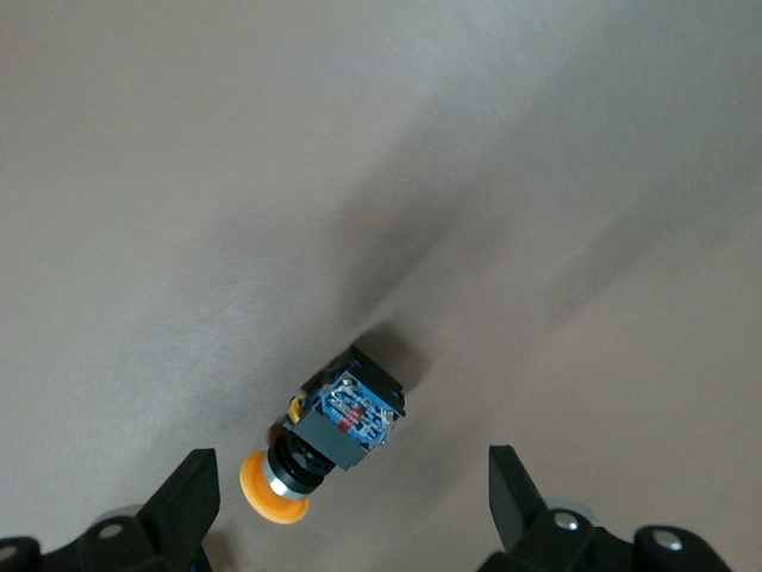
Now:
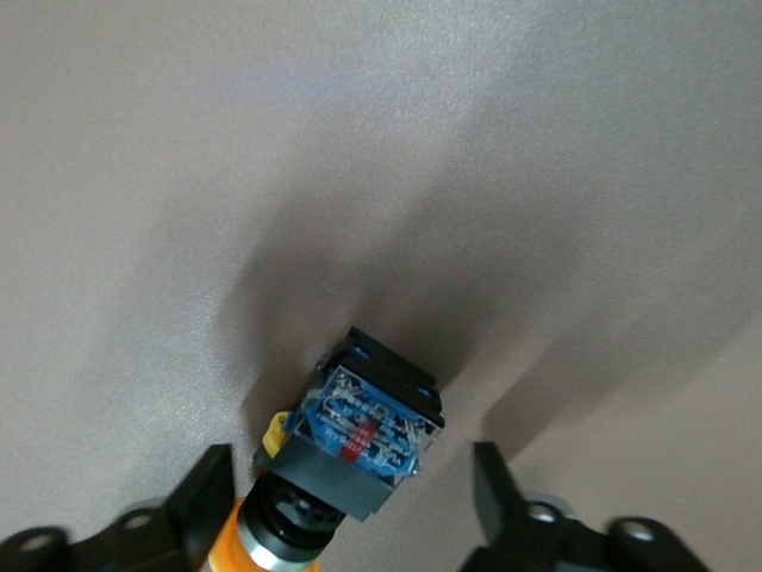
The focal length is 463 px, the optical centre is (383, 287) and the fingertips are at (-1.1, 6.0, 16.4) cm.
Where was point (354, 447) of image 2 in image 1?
[347, 422]
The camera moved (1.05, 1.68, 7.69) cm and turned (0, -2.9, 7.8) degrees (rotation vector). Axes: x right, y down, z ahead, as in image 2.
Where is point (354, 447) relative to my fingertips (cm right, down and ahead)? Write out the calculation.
Match in image 1: (347, 422)
Lens distortion: small
Without the rotation = (347, 422) rotated by (0, 2.9, -7.8) degrees = (389, 424)
Disparity in x = 389 - 354 = 35 px
Pixels from centre = 389 - 383 = 6 px
Depth = (focal length * move right - pixels from centre * move ahead) / disparity = (463 * 1.05 - 6 * 7.69) / 35 = (486.15 - 46.14) / 35 = 440.01 / 35 = 12.6 cm
Right of the camera = (x - centre x) * depth / focal length = (354 - 383) * 12.6 / 463 = -0.8 cm
Down from the camera = (y - centre y) * depth / focal length = (447 - 287) * 12.6 / 463 = 4.4 cm
From the fingertips = (right, down, depth) - fingertips = (-0.8, 4.4, 12.6) - (-1.1, 6.0, 16.4) = (0.3, -1.6, -3.8) cm
Between the fingers? no
